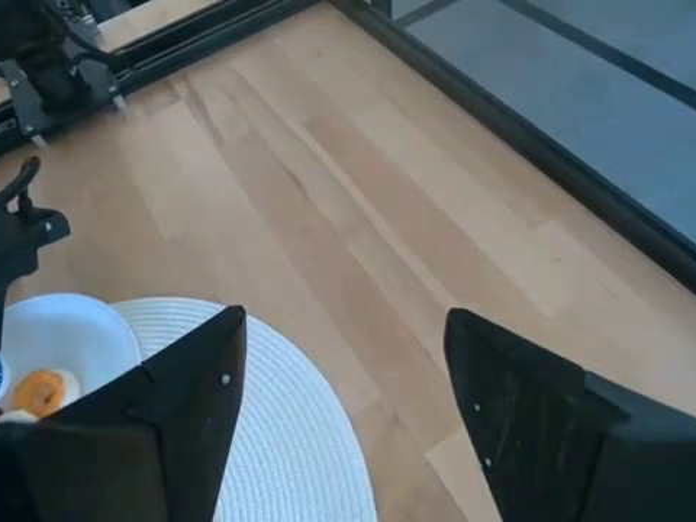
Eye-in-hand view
Input: In this image, is pixel column 474, row 44 over 82 centimeters away from the camera?
Output: yep
Input: In this image, is pixel column 302, row 271 over 30 centimeters away from the camera?
Output: yep
Input: In this image, is pixel column 437, row 108 over 20 centimeters away from the camera?
Output: yep
Input: In this image, is pixel column 572, row 64 over 100 centimeters away from the camera?
Output: yep
